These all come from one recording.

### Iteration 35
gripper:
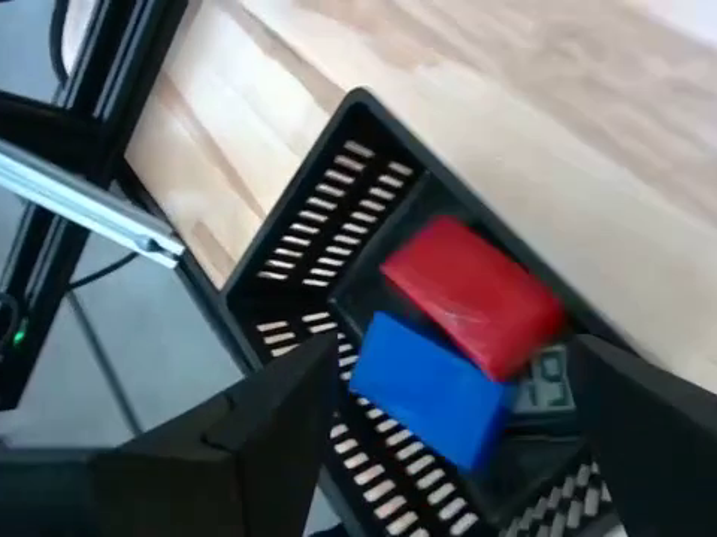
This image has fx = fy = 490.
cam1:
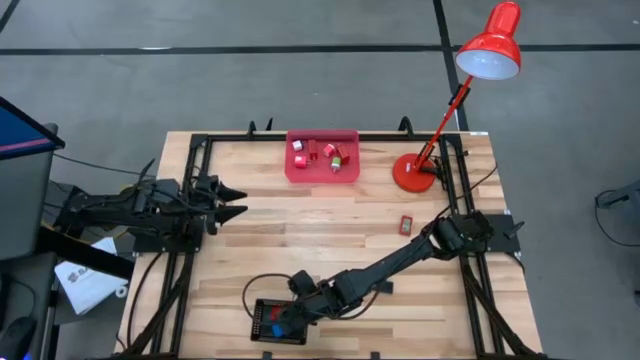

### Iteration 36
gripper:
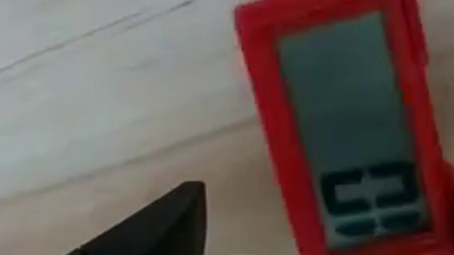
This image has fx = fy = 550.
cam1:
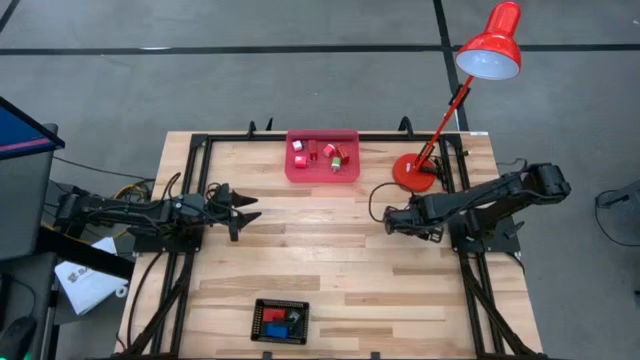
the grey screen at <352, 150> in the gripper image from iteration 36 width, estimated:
2.1cm.
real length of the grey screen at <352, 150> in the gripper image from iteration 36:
4.4cm.
